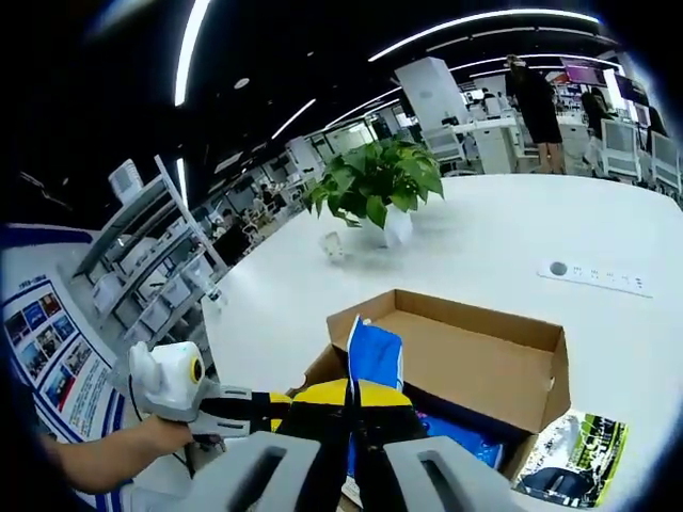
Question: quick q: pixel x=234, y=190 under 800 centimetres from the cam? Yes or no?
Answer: Yes

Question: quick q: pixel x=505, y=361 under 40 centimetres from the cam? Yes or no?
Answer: Yes

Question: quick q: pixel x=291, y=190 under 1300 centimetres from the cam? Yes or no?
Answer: Yes

